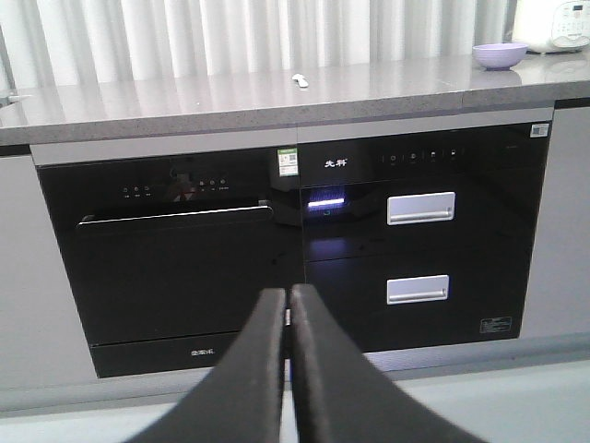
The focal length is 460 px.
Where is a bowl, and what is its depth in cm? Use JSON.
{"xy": [499, 55], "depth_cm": 117.4}
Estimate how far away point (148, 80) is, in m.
1.535
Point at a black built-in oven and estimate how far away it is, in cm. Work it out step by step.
Location: (420, 221)
Edge pixels: (304, 250), (534, 229)
Apparent size = √((534 − 304)² + (250 − 229)²) = 231 px
Actual size ≈ 58.4 cm
Distance = focal length × actual size / apparent size = 460 × 58.4 / 231 = 116.3 cm
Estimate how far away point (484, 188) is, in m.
1.117
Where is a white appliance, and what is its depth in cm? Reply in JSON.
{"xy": [549, 25], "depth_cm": 137.3}
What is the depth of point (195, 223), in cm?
108.0
